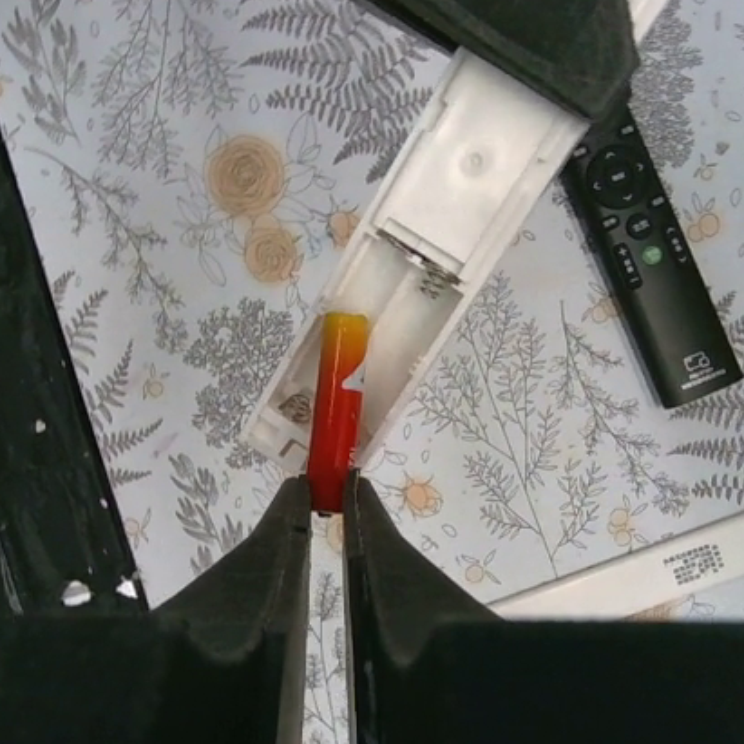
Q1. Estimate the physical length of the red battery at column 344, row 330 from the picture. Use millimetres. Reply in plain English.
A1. I'd guess 41 mm.

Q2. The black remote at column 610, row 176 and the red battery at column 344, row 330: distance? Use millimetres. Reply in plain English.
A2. Looks like 238 mm.

